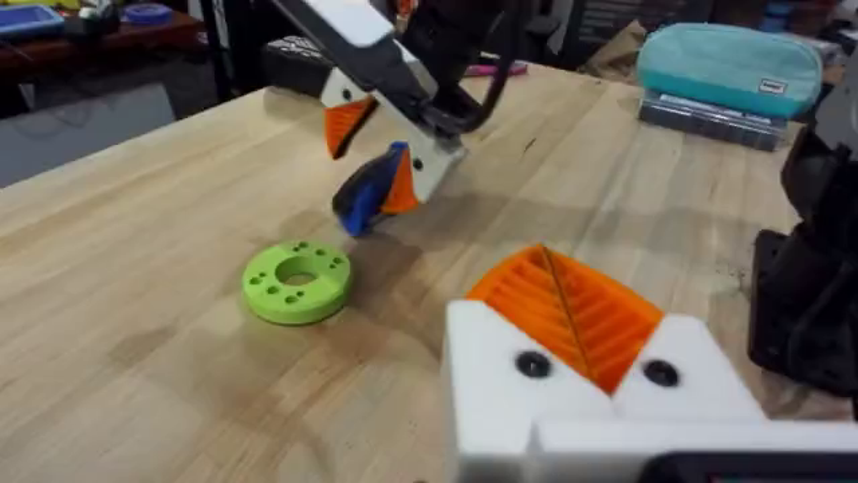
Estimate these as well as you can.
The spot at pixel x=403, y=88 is 6 inches above the work surface.
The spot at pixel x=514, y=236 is 0 inches above the work surface.
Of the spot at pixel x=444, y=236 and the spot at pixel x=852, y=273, the spot at pixel x=852, y=273 is higher.
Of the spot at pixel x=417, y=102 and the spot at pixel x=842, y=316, the spot at pixel x=842, y=316 is lower.
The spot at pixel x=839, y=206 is 5 inches above the work surface.
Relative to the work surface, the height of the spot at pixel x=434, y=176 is 4 inches.
